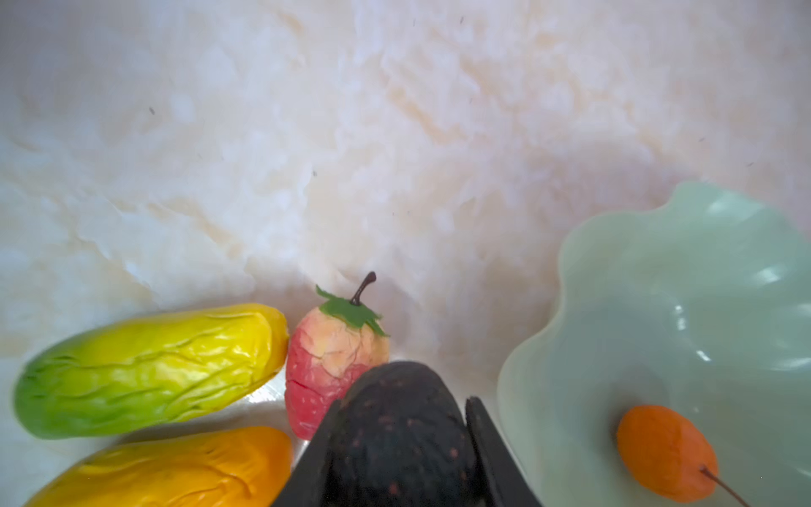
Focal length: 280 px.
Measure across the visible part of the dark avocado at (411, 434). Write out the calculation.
Actual span ≈ 3.3 cm
Edge pixels: (331, 434), (468, 434)
Span in the image = 468 − 331 = 137 px
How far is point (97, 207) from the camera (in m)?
0.161
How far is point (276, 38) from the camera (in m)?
0.182
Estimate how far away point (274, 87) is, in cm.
18.0
